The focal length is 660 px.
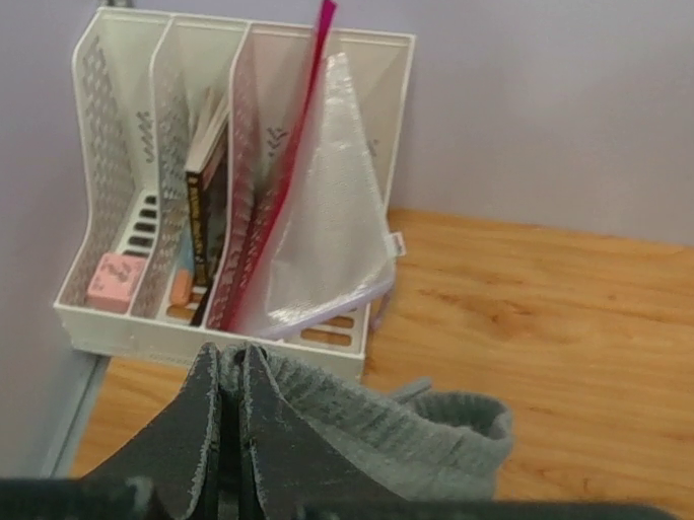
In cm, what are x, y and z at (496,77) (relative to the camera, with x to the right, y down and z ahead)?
(15.0, -18.9, 72.1)

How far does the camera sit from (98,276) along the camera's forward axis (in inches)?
27.78

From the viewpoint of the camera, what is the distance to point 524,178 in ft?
2.72

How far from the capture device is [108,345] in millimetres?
699

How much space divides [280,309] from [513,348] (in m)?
0.28

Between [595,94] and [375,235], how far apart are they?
0.893ft

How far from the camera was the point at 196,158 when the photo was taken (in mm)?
635

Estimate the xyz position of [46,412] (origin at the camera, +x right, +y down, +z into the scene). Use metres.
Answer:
(-0.325, 0.165, 0.665)

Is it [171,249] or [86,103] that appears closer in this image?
[86,103]

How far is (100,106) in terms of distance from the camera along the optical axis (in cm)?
68.9

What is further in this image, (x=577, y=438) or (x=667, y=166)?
(x=667, y=166)

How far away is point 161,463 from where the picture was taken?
80 millimetres

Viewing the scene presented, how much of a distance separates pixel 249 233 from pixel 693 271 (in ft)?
1.77

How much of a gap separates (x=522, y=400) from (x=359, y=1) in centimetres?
44.5

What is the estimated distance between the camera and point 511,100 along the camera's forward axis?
2.438 feet

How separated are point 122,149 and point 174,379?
11.12 inches

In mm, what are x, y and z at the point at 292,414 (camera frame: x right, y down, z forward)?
(-9, 25, 105)

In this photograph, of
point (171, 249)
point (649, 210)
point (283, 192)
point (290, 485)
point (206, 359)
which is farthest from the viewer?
point (649, 210)

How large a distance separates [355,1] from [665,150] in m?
0.38

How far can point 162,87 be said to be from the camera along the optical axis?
65.2cm

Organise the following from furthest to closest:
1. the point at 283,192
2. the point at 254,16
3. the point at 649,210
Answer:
the point at 649,210
the point at 254,16
the point at 283,192

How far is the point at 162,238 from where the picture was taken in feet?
2.38

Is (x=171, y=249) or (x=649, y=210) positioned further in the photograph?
(x=649, y=210)
